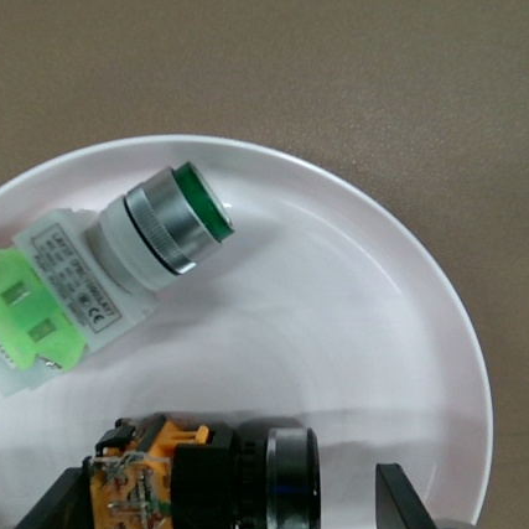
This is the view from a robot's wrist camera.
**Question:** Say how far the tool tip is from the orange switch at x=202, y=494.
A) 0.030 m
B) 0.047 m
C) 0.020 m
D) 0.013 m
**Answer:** A)

